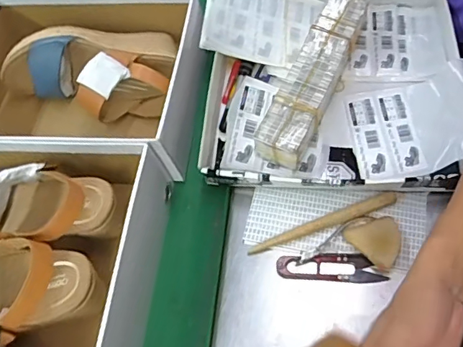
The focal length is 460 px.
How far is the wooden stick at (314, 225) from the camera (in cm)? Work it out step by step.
Edges: (248, 254), (397, 194)
Physical size ≈ 18.4 cm
Size in pixels = sqrt((397 - 248)^2 + (254 - 194)^2) = 161 px
Depth = focal length * physical size / size in pixels = 460 * 18.4 / 161 = 52.6 cm
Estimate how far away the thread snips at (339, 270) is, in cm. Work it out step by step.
Edges: (278, 275), (388, 276)
Physical size ≈ 12.0 cm
Size in pixels = sqrt((388 - 278)^2 + (276 - 275)^2) = 110 px
Depth = focal length * physical size / size in pixels = 460 * 12.0 / 110 = 50.2 cm
